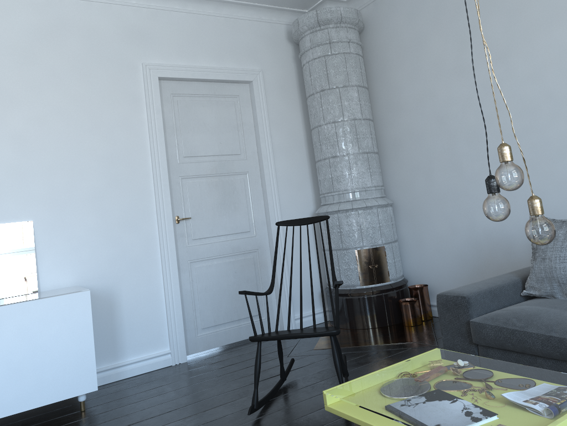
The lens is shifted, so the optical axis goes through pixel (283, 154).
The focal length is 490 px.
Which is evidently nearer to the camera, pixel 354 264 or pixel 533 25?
pixel 533 25

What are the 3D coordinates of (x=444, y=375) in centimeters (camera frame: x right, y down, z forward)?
(314, 430, 949)

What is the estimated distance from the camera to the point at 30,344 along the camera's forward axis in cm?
290

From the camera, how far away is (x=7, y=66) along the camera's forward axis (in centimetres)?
361

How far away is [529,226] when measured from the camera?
1307 mm

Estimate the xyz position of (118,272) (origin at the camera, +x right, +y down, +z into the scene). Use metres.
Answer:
(-1.27, 0.90, 3.75)

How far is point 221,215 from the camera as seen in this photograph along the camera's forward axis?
435 centimetres

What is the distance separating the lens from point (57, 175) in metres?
3.65

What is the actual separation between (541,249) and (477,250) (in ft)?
3.75

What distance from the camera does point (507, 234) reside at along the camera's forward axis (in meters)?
3.67

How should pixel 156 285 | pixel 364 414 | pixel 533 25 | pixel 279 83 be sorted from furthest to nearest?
pixel 279 83
pixel 156 285
pixel 533 25
pixel 364 414

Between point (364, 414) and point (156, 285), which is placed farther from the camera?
point (156, 285)

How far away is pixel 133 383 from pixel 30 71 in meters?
2.42

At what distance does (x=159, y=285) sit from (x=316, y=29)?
2.67 meters

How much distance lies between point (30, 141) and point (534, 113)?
3650 mm

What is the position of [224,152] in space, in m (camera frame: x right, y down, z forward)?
(-0.54, -0.02, 4.47)

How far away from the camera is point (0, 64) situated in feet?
11.8

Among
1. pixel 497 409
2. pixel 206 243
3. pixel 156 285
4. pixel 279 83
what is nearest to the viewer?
pixel 156 285

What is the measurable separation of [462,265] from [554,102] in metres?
1.49

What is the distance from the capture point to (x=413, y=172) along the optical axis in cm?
442

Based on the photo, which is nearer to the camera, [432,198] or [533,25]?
[533,25]

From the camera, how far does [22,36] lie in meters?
3.70

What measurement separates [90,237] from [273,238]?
1.59 meters
